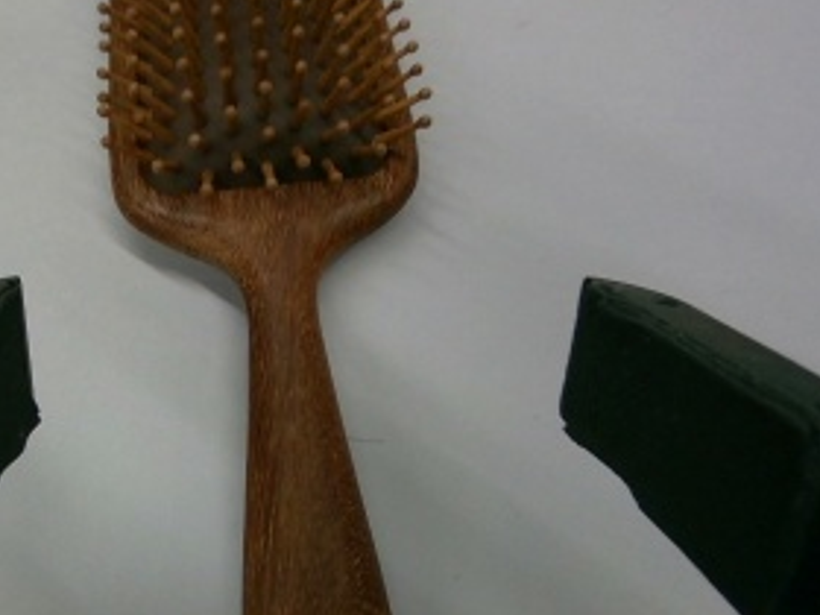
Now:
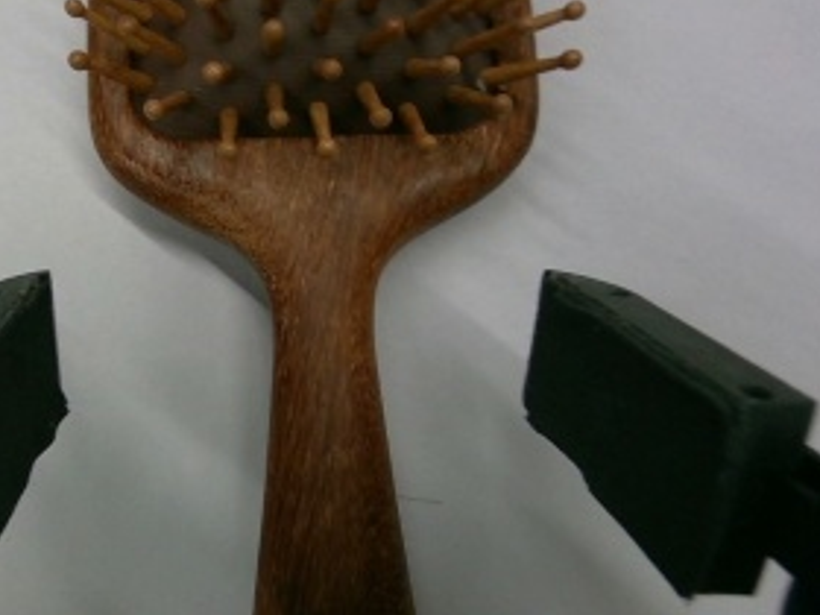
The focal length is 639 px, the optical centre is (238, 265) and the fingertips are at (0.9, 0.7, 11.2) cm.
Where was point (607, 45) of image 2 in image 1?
[468, 122]
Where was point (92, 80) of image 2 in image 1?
[112, 157]
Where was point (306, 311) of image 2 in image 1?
[268, 298]
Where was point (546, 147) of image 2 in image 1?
[432, 189]
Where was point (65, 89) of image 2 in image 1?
[94, 176]
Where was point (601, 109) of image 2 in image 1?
[471, 163]
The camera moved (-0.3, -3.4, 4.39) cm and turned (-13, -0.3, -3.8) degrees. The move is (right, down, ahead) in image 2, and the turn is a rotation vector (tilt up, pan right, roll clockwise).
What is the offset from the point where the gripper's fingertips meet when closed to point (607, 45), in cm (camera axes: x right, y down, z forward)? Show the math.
Same point in image 1: (468, 122)
Lens distortion: small
Corrected for the turn = (468, 122) rotated by (13, 0.3, 3.8) degrees = (505, -24)
Shift in x = 505 − 607 = -102 px
Pixels from centre = 505 − 238 = 267 px
Depth = (focal length × move right − pixels from centre × move ahead) / shift = (639 × (-0.3) − 267 × 4.39) / (-102) = (-191.7 − 1172.13) / (-102) = -1363.83 / (-102) = 13.4 cm
Right of the camera = (x − centre x) × depth / focal length = (607 − 238) × 13.4 / 639 = 7.7 cm
Down from the camera = (y − centre y) × depth / focal length = (45 − 265) × 13.4 / 639 = -4.6 cm
From the fingertips = (right, down, depth) − fingertips = (7.7, -4.6, 13.4) − (0.9, 0.7, 11.2) = (6.8, -5.3, 2.2) cm
Between the fingers? no
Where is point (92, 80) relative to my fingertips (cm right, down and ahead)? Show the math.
Same point in image 1: (112, 157)
Lens distortion: small
Corrected for the turn = (112, 157) rotated by (13, 0.3, 3.8) degrees = (120, -9)
Shift in y = -9 − 80 = -89 px
Pixels from centre = -9 − 265 = -274 px
Depth = (focal length × move down − pixels from centre × move ahead) / shift = (639 × (-3.4) − (-274) × 4.39) / (-89) = (-2172.6 − (-1202.86)) / (-89) = -969.74 / (-89) = 10.9 cm
Right of the camera = (x − centre x) × depth / focal length = (92 − 238) × 10.9 / 639 = -2.5 cm
Down from the camera = (y − centre y) × depth / focal length = (80 − 265) × 10.9 / 639 = -3.2 cm
From the fingertips = (right, down, depth) − fingertips = (-2.5, -3.2, 10.9) − (0.9, 0.7, 11.2) = (-3.4, -3.9, -0.3) cm
Between the fingers? no
